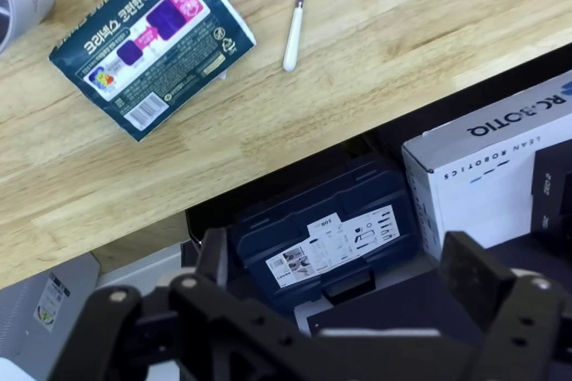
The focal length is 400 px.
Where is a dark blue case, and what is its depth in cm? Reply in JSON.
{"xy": [364, 186], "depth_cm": 79.6}
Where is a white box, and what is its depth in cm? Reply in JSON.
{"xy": [470, 158], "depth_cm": 69.9}
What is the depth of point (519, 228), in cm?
82.2
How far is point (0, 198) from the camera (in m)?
0.45
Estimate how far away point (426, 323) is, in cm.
78.4
